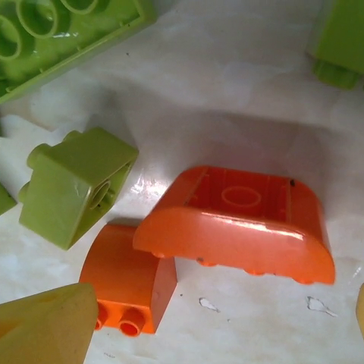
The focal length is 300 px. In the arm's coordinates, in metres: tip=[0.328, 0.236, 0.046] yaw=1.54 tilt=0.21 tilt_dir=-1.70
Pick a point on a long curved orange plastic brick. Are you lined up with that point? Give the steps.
Long curved orange plastic brick: pixel (237, 223)
Spot straight below the gripper: (244, 235)
Offset right in the image ≈ 0.002 m
Offset up in the image ≈ 0.026 m
Image right, in the arm's axes = (cos(yaw), sin(yaw)) = (cos(1.54), sin(1.54)) = (0.031, 1.000)
Image up, in the arm's axes = (-sin(yaw), cos(yaw)) = (-1.000, 0.031)
Move = offset right × image right + offset up × image up = 0.002 × (0.031, 1.000) + 0.026 × (-1.000, 0.031) = (-0.026, 0.003) m
Target = tip + move = (0.328, 0.236) + (-0.026, 0.003) = (0.302, 0.239) m
Length of the move = √((-0.026)² + 0.003²) = 0.026 m
Lined up (within 0.02 m)? 0.026 ≥ 0.02, so no
